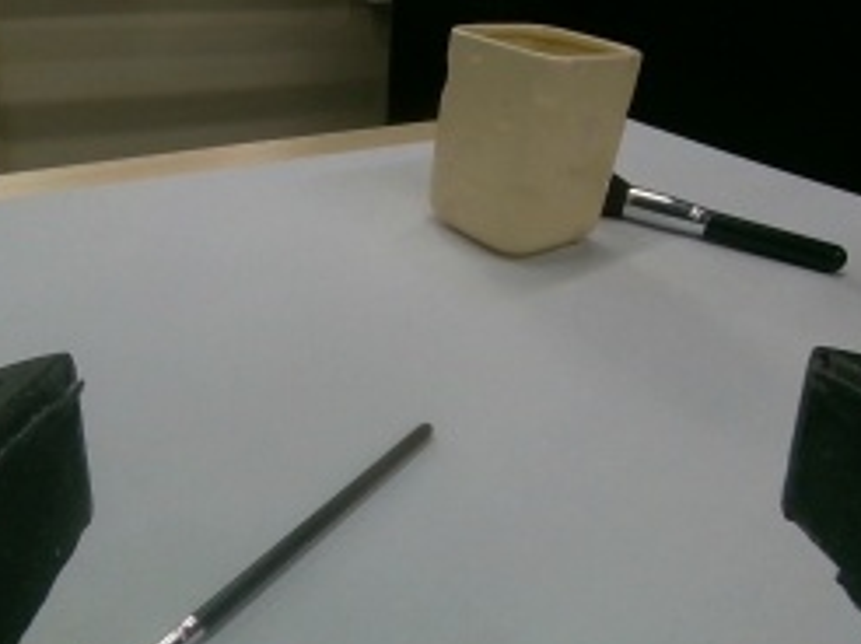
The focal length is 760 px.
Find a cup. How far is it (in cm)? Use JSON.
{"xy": [537, 92], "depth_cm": 36.6}
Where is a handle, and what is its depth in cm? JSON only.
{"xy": [775, 243], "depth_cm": 44.8}
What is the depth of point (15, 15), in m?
1.351
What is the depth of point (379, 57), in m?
1.885
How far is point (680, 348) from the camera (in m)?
0.352
